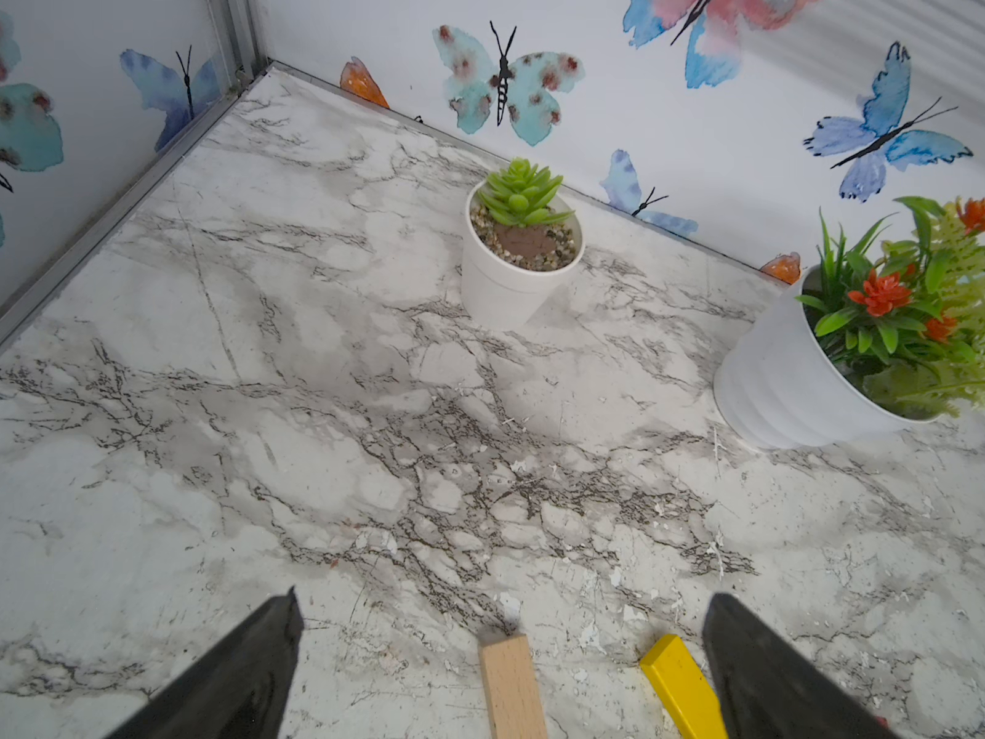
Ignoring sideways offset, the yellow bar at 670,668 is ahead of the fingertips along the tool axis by 0.098 m.
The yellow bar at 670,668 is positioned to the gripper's right.
